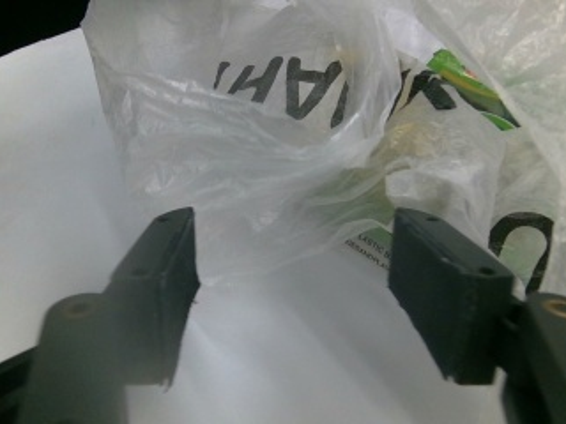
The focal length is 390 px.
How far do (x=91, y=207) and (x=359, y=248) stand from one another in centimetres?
15.5

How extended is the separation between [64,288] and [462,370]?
0.187 metres

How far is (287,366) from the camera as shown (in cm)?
16.4

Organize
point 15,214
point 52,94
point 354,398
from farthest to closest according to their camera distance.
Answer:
point 52,94 → point 15,214 → point 354,398

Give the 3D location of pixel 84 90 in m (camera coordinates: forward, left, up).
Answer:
(0.284, 0.152, 0.093)

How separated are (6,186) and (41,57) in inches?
5.63

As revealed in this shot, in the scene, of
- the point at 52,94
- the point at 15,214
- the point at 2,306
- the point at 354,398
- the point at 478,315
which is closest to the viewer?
the point at 478,315

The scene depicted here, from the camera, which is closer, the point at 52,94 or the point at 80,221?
the point at 80,221

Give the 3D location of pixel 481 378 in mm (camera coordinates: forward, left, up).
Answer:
(79, -39, -33)

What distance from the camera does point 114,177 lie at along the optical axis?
0.233 meters

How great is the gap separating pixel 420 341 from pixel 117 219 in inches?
6.60

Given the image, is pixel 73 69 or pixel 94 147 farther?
pixel 73 69

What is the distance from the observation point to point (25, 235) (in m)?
0.211

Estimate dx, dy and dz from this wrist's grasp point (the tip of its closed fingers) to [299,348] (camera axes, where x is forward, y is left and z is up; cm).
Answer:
(5.5, -0.5, -5.3)

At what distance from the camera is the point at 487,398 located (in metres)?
0.154

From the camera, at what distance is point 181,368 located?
0.166 metres

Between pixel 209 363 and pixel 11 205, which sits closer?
pixel 209 363

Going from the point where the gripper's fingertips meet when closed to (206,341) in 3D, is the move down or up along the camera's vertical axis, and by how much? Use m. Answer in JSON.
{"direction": "down", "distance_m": 0.052}

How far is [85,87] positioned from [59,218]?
122 millimetres

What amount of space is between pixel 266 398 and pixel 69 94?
0.852 ft

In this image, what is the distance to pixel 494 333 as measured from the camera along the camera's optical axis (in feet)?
0.249

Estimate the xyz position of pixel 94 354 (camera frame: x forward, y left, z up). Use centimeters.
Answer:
(5.4, 2.7, -2.1)

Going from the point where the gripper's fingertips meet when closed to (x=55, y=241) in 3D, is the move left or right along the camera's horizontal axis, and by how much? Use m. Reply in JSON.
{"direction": "left", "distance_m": 0.130}

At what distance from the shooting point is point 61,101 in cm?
27.8

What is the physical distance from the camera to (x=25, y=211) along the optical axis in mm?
222

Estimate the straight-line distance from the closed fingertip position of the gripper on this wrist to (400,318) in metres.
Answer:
0.088

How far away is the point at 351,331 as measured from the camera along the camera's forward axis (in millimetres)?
171
